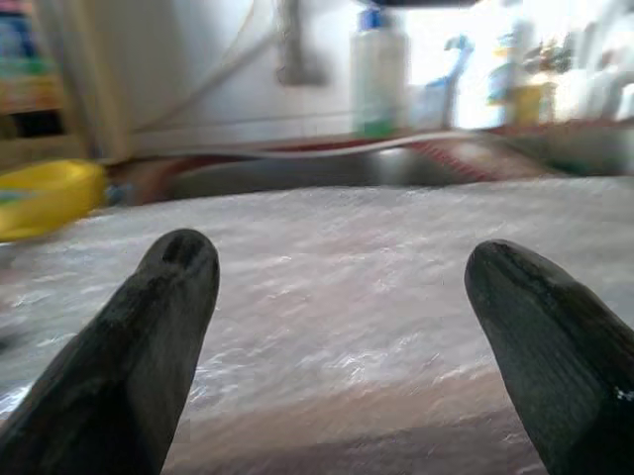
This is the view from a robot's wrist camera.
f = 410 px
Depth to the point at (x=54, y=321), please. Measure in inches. roughly 9.2 inches
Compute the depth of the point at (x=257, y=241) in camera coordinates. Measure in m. roughly 0.285 metres
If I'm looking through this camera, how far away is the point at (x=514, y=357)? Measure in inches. roughly 3.2 inches
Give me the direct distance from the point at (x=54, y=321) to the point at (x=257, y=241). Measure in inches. roughly 5.2 inches
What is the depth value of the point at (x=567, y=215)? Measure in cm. roughly 30.5 centimetres
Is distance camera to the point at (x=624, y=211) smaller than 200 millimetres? no
